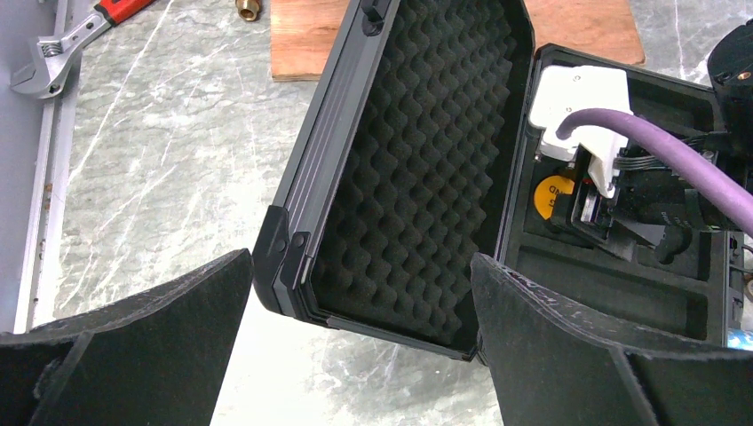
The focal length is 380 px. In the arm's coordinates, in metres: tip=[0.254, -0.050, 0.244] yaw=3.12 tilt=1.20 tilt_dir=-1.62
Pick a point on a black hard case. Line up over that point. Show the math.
Black hard case: at (681, 297)
Where the gripper would land: (354, 286)
Gap right in the image ≈ 0.304 m
Gap up in the image ≈ 0.009 m (measured parallel to the ground, though from here the point appears below the landing spot)
Image right, in the arm's axes = (cos(yaw), sin(yaw)) = (cos(3.12), sin(3.12)) = (-1.000, 0.022)
Image up, in the arm's axes = (-sin(yaw), cos(yaw)) = (-0.022, -1.000)
Move = gap right × image right + gap up × image up = 0.304 × (-1.000, 0.022) + 0.009 × (-0.022, -1.000) = (-0.304, -0.002) m
New position = tip + move = (0.254, -0.050) + (-0.304, -0.002) = (-0.050, -0.052) m
Length of the move = √((-0.304)² + (-0.002)²) = 0.304 m
Lined up to begin with (within 0.02 m)? 0.304 ≥ 0.02, so no
